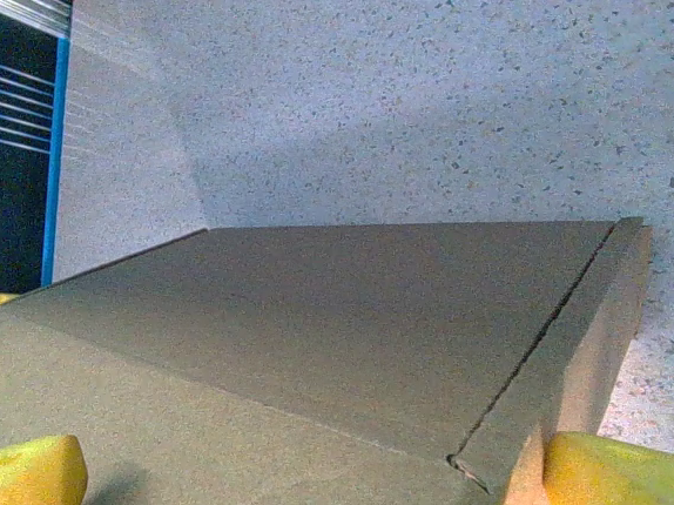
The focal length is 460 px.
From the current fingertip position, the cardboard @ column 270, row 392 is reached by moving 1 centimetre to the left, 0 centimetres up and 2 centimetres forward.
